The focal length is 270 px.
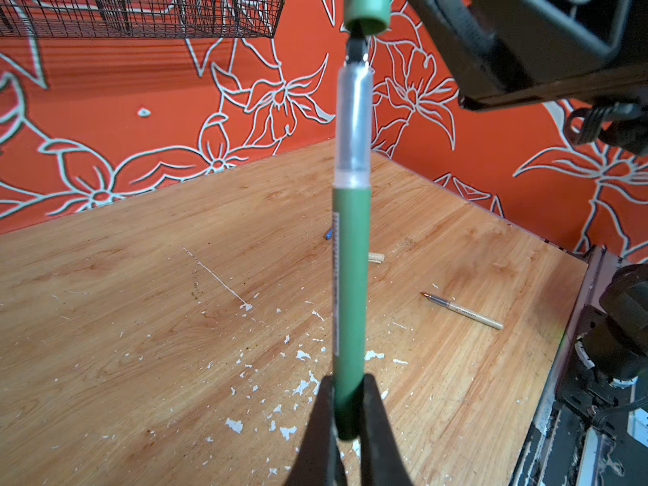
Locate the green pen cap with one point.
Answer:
[365, 16]

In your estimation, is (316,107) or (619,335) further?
(316,107)

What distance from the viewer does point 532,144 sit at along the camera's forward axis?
22.20 inches

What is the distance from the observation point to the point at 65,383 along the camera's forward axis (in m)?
0.33

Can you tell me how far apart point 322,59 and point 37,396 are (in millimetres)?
807

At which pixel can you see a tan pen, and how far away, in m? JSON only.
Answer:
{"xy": [464, 311], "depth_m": 0.405}

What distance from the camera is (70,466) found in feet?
0.92

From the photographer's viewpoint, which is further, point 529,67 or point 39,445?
point 39,445

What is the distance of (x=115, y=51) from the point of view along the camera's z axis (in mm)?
485

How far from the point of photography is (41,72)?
17.67 inches

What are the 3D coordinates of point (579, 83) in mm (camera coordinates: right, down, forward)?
(84, -49, 80)

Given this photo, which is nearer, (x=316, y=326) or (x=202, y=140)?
(x=316, y=326)

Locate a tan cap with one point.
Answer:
(375, 257)

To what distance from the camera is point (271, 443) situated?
0.958 ft

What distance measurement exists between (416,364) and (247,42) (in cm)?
67.8

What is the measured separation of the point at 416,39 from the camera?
66.5 cm

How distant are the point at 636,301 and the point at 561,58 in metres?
0.36

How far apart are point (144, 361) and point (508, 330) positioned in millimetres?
489

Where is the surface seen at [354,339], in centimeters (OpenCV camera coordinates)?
(1.0, 2.8, 8.6)

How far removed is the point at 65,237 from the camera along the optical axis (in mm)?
494
